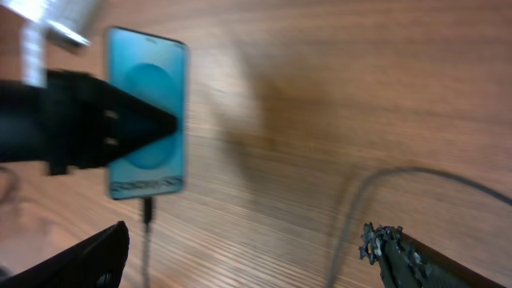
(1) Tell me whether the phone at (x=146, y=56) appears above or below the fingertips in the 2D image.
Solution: above
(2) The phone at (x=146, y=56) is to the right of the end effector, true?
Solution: nope
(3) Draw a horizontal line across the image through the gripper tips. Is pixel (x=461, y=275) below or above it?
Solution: below
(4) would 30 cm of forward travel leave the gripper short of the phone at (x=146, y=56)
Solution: nope
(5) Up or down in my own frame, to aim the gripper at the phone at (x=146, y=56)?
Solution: up
